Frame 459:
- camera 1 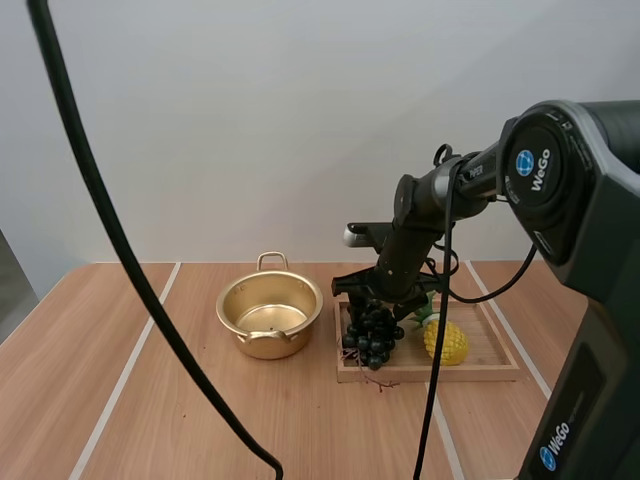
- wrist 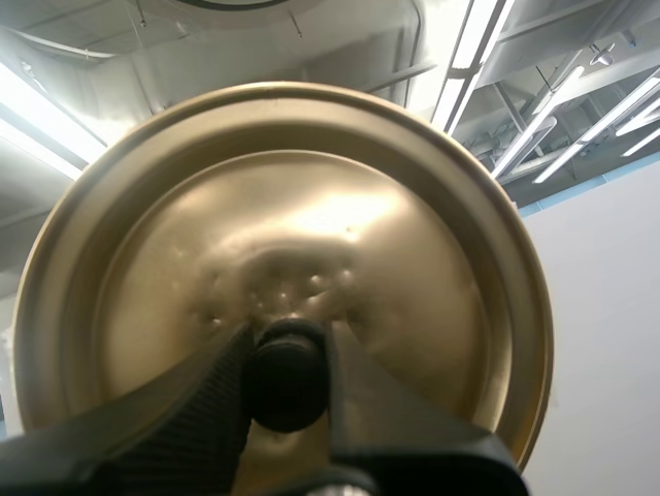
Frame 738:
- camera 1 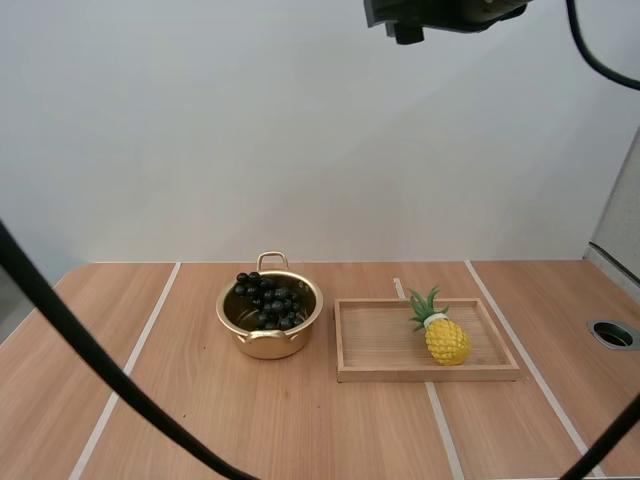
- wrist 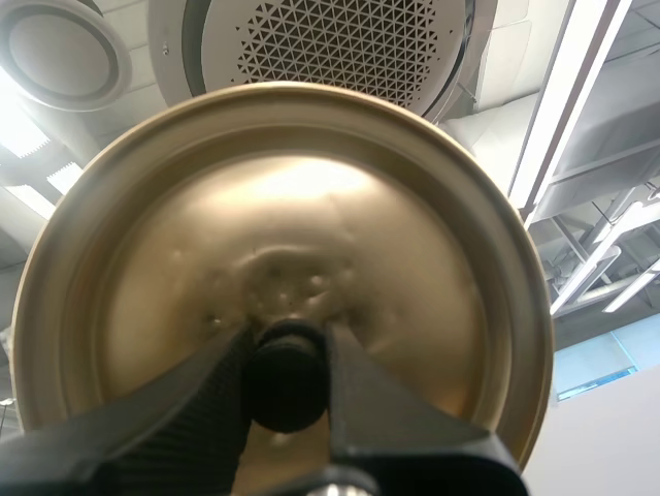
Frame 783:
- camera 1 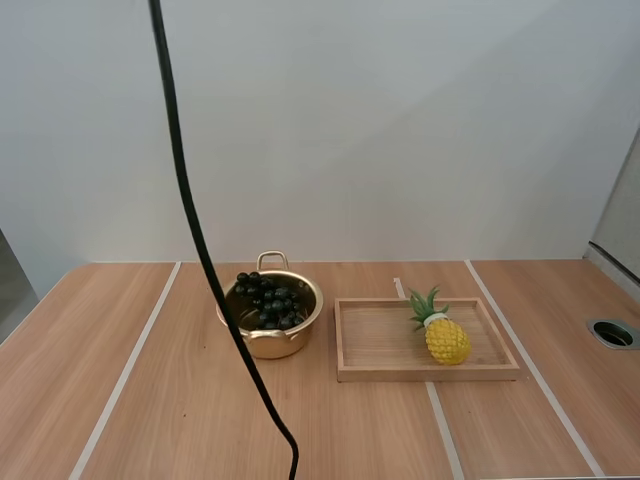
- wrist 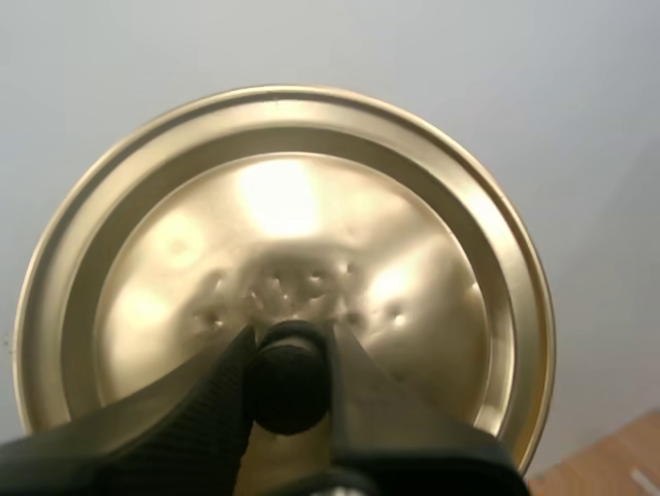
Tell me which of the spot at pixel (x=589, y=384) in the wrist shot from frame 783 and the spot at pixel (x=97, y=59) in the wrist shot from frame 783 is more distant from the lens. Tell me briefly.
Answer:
The spot at pixel (x=589, y=384) in the wrist shot from frame 783, I'd say.
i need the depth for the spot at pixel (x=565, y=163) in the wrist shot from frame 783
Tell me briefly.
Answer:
About 0.43 metres from the camera.
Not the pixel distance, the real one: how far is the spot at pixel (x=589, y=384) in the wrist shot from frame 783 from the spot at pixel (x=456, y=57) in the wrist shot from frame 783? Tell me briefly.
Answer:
I'd say 0.49 metres.
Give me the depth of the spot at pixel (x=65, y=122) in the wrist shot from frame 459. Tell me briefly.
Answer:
Around 1.53 metres.
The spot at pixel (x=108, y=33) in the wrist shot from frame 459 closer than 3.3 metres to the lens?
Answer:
Yes
